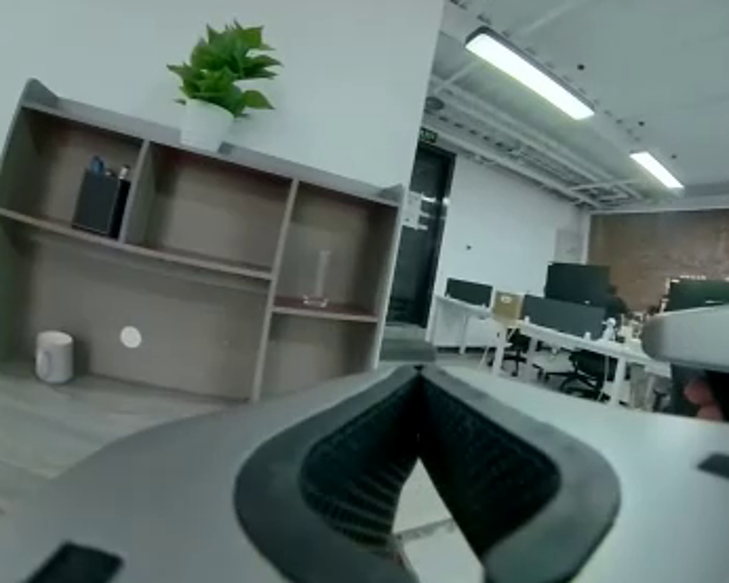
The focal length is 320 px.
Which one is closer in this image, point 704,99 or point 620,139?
point 704,99

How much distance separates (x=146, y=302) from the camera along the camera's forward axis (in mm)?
690

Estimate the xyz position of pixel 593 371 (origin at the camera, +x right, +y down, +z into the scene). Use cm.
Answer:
(207.4, 85.4, 254.8)

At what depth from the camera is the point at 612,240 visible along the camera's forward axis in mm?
4339

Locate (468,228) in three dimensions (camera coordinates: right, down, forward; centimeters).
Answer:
(137.9, -81.4, 398.9)

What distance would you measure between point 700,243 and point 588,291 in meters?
3.16

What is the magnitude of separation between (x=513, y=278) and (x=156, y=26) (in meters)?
4.70

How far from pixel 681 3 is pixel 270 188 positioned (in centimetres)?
241.2

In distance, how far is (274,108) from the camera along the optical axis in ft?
2.27

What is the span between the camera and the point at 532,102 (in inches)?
92.56

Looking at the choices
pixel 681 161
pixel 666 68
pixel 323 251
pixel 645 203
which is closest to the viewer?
pixel 323 251

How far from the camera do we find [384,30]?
2.393ft

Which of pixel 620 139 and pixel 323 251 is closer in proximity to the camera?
pixel 323 251

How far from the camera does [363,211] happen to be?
821 mm

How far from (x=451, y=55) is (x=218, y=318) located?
2.49 metres

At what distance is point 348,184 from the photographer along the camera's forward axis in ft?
2.56

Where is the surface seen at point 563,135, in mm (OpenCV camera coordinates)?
(2222, -1685, 2802)

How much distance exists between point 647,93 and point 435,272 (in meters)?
3.04

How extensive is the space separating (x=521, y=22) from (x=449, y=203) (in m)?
2.49

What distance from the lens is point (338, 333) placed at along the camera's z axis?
85.5 centimetres

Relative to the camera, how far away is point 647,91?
64.11 inches

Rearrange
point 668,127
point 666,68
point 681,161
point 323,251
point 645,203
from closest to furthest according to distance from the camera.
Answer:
point 323,251 < point 666,68 < point 668,127 < point 681,161 < point 645,203
